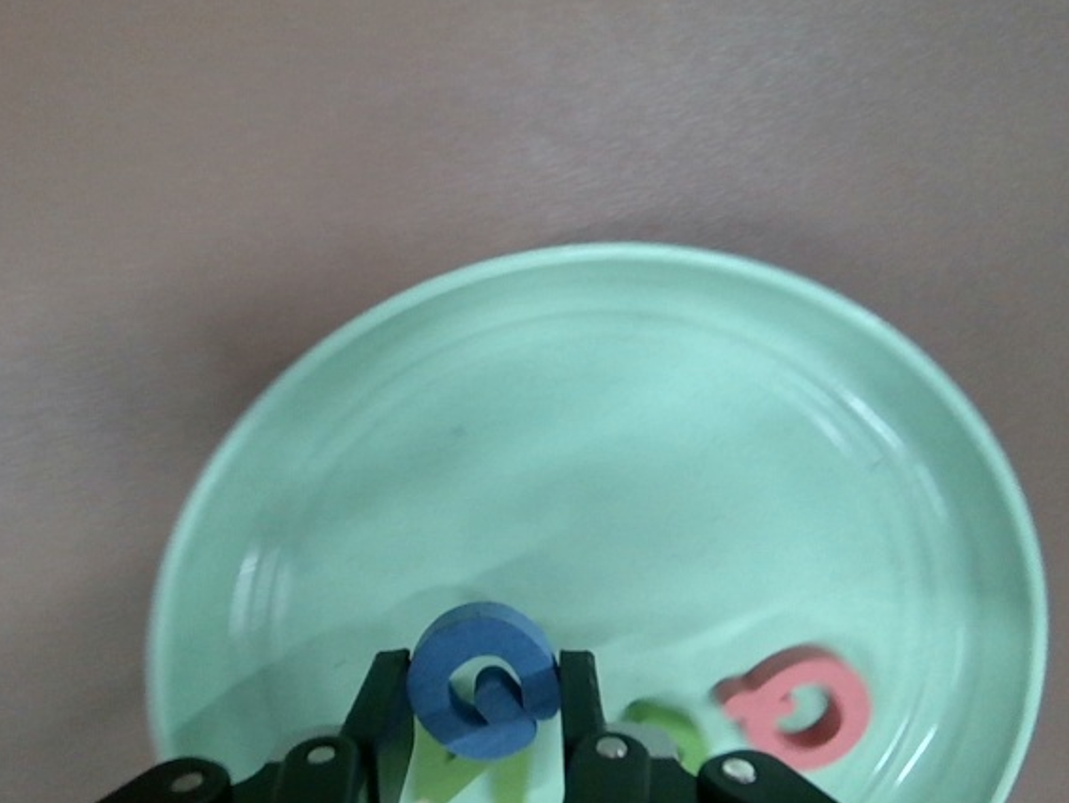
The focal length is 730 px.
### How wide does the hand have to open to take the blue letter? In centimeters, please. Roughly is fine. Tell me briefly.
Something like 3 cm.

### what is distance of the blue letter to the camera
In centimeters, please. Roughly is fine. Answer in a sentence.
The blue letter sits about 15 cm away.

